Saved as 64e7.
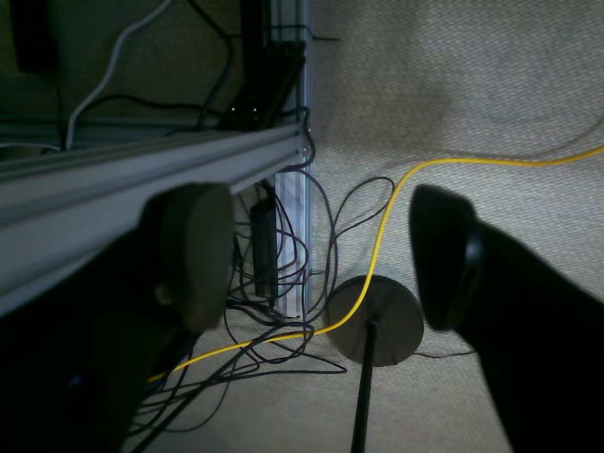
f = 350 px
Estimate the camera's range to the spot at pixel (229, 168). About 388 millimetres.
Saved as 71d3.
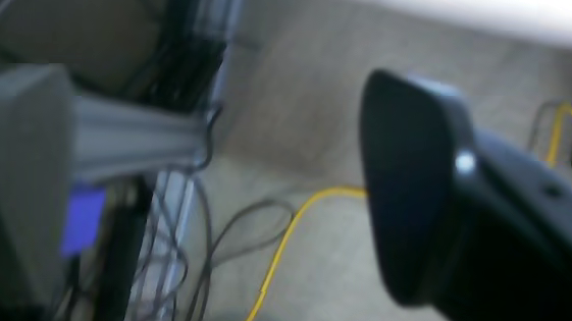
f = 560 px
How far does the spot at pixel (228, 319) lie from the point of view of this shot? About 921 millimetres.
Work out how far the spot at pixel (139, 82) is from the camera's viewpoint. About 917 millimetres.
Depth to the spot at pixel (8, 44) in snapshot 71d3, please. About 912 millimetres.
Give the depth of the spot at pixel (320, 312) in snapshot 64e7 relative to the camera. About 766 millimetres.
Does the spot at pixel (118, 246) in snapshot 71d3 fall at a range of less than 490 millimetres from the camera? No.
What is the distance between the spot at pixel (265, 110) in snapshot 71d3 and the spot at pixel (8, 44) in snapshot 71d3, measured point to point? About 463 millimetres.
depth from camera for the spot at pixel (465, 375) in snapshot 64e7 About 742 millimetres.
